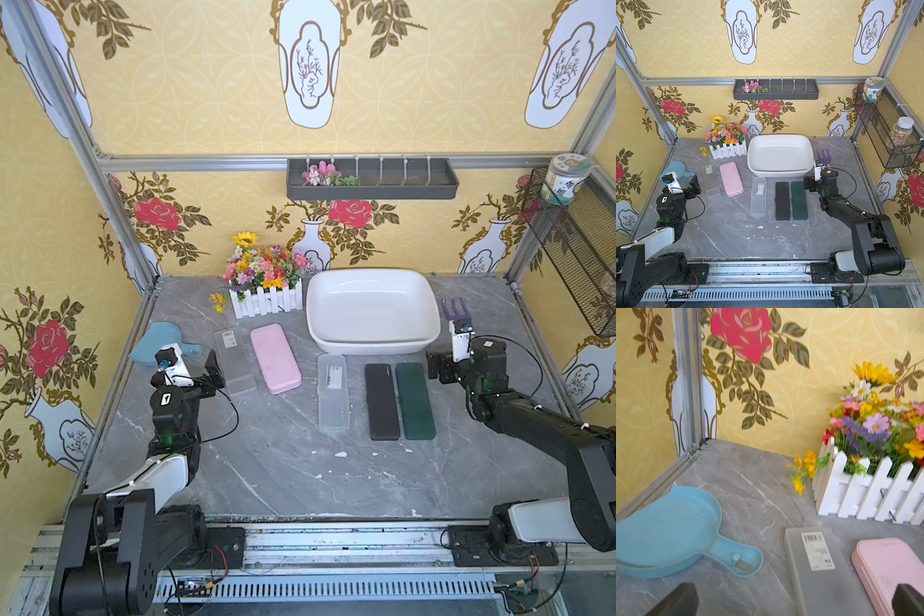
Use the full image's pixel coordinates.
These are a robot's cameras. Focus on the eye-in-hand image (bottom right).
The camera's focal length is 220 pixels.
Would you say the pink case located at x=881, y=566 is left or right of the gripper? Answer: right
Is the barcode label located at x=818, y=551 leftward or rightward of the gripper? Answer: right
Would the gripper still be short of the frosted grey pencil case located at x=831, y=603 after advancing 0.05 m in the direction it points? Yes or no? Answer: yes
